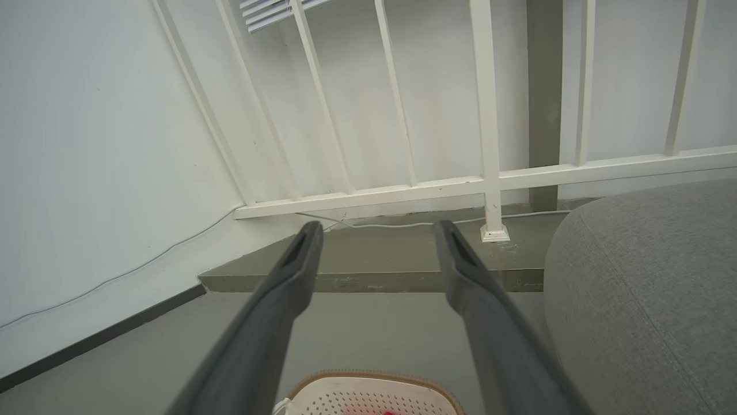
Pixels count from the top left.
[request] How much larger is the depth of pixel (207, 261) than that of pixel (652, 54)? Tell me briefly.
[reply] Pixel (207, 261) is farther by 354 mm.
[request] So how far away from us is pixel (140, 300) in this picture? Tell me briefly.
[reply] The depth is 922 mm.
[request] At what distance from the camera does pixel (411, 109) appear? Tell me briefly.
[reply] 907 mm.
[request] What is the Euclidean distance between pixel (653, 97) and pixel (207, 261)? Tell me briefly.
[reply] Around 1406 mm.
